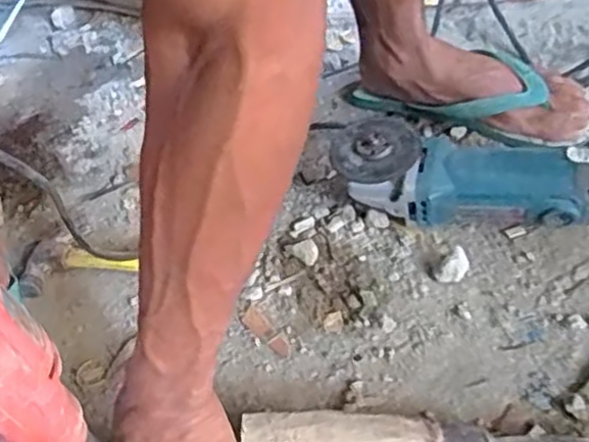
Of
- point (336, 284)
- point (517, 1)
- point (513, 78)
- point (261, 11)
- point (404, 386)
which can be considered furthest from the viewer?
point (517, 1)

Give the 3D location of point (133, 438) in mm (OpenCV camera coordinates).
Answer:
(-101, 137, 414)

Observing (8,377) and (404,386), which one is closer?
(8,377)

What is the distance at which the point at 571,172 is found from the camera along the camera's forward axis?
1.999ft

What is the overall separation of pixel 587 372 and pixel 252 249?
338 mm

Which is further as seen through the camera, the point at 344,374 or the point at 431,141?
the point at 431,141

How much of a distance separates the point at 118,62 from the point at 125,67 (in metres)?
0.02

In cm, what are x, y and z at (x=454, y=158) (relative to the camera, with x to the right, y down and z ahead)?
(13.3, -5.2, 63.5)

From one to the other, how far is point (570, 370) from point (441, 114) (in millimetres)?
290

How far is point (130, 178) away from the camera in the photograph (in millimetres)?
790

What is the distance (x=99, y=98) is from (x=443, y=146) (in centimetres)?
49.6

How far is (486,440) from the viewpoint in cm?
49.4

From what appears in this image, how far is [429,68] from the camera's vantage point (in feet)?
2.38

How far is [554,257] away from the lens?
63.2 cm

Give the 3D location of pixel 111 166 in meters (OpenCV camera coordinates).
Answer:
(-0.221, -0.066, 0.808)

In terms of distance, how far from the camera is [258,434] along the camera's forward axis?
48.9 cm

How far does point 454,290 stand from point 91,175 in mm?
436

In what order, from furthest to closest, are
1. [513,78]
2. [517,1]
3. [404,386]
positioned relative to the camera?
[517,1] > [513,78] > [404,386]

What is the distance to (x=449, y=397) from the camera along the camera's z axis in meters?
0.55

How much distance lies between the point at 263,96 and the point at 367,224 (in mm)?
422

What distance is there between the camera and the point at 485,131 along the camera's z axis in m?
0.73

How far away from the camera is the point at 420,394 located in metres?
0.55

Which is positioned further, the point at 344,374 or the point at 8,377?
the point at 344,374
